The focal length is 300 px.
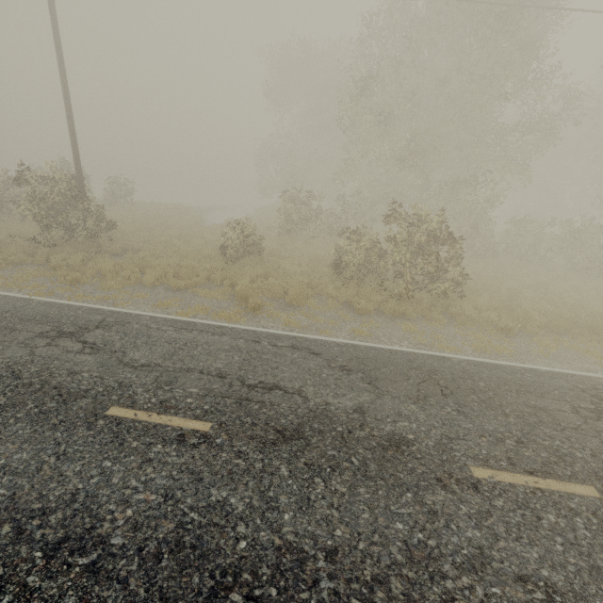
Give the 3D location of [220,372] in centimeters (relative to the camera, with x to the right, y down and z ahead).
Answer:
(-166, 147, 621)

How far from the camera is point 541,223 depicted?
18578mm

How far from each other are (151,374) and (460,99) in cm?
1830

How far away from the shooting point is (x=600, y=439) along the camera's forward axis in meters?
5.38

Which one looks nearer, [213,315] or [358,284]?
[213,315]

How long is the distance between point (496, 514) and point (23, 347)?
9.04 metres

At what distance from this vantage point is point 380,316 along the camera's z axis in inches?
399

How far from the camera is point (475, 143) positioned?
16.7 meters

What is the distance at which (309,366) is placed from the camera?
22.1 feet

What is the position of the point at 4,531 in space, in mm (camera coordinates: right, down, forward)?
(-3306, 2562, 3354)

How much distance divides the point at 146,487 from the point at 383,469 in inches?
129

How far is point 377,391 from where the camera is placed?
240 inches

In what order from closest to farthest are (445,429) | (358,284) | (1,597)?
(1,597)
(445,429)
(358,284)

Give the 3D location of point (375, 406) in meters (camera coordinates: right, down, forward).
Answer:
(1.39, 1.97, 5.67)

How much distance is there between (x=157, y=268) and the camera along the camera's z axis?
11867 millimetres

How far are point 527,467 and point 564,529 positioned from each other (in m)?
0.88

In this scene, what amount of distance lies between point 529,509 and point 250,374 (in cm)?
484

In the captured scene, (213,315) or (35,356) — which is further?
(213,315)

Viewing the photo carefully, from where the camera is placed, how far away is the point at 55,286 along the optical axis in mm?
10078

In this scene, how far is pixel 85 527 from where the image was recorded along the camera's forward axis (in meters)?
3.45

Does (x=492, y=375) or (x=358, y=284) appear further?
(x=358, y=284)

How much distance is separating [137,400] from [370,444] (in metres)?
4.05

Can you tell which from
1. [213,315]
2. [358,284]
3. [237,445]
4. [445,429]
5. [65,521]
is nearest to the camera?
[65,521]
